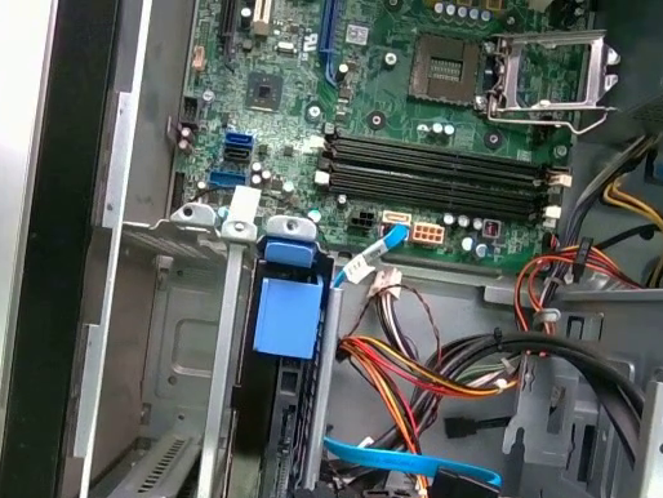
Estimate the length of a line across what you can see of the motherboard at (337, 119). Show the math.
Real span ≈ 24.6 cm
Endpoints: (183, 108), (571, 137)
Apparent span = √((571 − 183)² + (137 − 108)²) = 389 px
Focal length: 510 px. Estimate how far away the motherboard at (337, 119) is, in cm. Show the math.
Depth = focal length × real span ÷ apparent span = 510 × 24.6 ÷ 389 = 32.3 cm
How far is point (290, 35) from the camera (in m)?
0.318
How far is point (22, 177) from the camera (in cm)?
33.2
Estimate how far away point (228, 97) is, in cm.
31.7
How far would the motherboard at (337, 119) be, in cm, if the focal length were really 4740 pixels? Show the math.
Depth = focal length × real span ÷ apparent span = 4740 × 24.6 ÷ 389 = 299.8 cm
